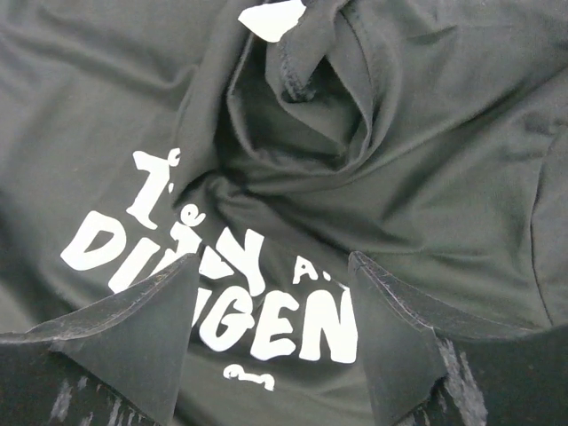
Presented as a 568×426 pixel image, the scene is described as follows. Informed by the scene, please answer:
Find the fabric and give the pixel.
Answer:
(311, 116)

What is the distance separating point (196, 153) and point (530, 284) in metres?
0.20

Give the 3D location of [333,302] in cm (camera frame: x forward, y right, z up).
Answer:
(21.3, 2.9, -5.3)

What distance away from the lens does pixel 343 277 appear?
20.6cm

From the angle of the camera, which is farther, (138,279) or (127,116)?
(138,279)

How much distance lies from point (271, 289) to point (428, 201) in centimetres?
10.6

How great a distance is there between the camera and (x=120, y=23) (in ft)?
0.56

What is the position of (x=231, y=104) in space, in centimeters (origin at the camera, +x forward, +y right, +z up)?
(17.6, -2.8, 5.6)

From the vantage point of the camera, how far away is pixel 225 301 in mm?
223

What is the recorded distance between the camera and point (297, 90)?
15.6cm

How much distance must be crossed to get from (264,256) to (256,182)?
4.6 centimetres

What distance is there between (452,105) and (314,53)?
0.236 ft

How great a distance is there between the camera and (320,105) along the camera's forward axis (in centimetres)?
16.7

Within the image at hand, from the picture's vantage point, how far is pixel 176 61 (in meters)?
0.17

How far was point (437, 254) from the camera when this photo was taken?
194 millimetres

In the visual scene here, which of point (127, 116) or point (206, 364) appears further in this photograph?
point (206, 364)

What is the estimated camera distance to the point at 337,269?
0.20 metres

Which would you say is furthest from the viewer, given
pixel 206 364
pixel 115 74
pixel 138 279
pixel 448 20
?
pixel 206 364
